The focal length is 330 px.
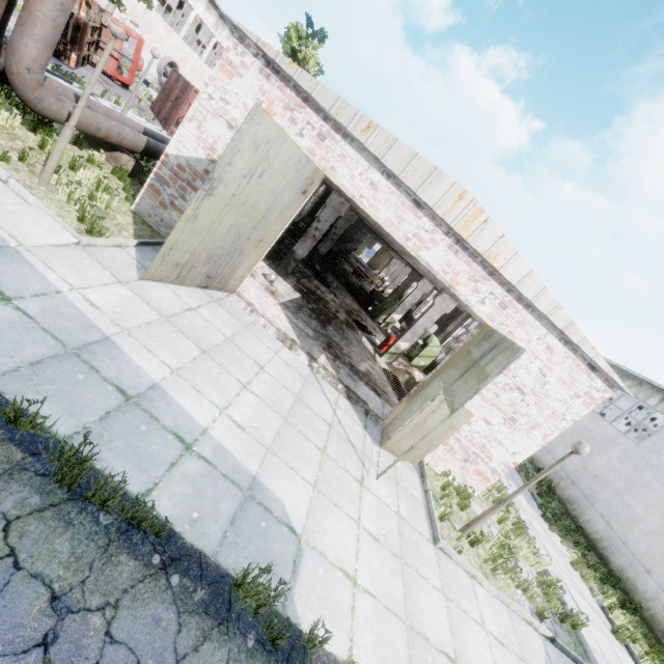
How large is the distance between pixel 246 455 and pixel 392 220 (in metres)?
6.19

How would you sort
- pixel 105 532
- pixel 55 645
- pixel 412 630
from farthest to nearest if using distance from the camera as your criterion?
pixel 412 630
pixel 105 532
pixel 55 645

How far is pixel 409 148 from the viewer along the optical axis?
7.46 m

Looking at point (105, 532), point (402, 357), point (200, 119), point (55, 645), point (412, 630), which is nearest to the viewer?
point (55, 645)

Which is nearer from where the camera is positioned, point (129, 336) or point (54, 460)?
point (54, 460)

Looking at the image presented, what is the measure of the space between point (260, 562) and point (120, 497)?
1.77 meters

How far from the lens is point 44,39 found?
6.37 m

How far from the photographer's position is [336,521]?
5.35 m

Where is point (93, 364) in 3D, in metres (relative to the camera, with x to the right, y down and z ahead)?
(-3.17, 0.44, 4.43)

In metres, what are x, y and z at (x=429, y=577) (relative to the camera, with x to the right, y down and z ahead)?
(1.72, 4.34, 5.88)

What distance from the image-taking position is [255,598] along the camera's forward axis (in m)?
3.48

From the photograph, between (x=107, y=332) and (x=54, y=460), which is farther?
(x=107, y=332)

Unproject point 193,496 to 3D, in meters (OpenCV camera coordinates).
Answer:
(-1.67, 1.98, 4.00)

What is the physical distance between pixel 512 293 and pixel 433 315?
5806 mm

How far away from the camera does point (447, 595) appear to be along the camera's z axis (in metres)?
5.87

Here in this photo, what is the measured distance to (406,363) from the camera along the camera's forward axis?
1761cm

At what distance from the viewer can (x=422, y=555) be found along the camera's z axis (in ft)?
20.4

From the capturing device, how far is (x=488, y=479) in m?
9.53

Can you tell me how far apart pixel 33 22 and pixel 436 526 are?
12632 millimetres

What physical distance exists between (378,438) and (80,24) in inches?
870

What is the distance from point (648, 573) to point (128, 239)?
21.6 metres

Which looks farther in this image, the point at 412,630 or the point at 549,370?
the point at 549,370

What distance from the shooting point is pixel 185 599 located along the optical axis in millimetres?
3166
